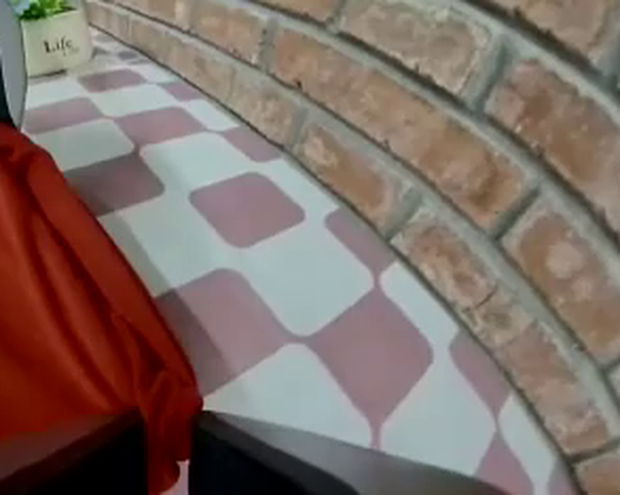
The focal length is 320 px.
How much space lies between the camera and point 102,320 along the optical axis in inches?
4.71

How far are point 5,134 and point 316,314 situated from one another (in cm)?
22.9

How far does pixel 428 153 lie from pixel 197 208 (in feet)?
0.566

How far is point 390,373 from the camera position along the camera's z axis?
0.206 m

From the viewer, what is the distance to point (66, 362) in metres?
0.108

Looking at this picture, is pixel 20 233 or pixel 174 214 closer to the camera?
pixel 20 233

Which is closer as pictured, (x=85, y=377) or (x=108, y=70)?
(x=85, y=377)

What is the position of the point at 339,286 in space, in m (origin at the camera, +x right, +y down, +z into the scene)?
(0.021, 0.027, 0.235)

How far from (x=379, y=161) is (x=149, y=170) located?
187mm

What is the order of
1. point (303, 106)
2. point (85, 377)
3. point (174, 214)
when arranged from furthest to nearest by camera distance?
point (303, 106)
point (174, 214)
point (85, 377)

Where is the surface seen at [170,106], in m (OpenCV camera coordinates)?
(-0.145, -0.161, 0.317)

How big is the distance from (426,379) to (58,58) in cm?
51.9

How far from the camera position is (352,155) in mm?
278

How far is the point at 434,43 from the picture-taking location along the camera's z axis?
20.5 centimetres

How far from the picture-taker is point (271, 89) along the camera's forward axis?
29.8 centimetres

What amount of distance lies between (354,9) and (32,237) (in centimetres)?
26.7

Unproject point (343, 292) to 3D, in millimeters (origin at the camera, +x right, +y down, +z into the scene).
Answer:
(24, 31, 233)

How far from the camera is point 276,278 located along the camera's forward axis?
0.216 m

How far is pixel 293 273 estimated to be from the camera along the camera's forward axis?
0.224 meters

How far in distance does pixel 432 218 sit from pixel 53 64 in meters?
0.462

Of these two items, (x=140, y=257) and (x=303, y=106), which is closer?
(x=140, y=257)

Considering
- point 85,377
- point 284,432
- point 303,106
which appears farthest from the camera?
point 303,106

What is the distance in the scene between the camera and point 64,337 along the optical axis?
0.110 m
